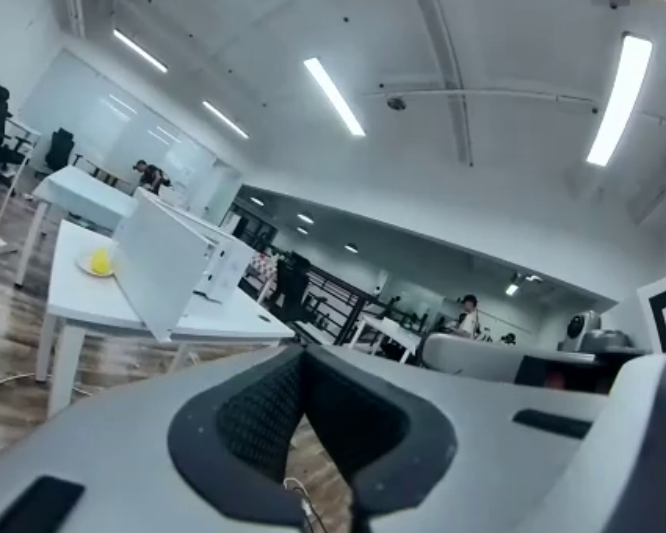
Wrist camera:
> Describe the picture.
A tilted wide-angle view of a bright office with white tables, black chairs, a yellow object on a plate and a few people in the background, with a grey and black gripper up close.
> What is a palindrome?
A palindrome is a word or phrase that reads the same forwards and backwards.
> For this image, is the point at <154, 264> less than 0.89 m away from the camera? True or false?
True.
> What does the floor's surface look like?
The floor has a brown wood-grain look.
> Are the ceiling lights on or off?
On
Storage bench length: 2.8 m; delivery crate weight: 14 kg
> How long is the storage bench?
2.8 m
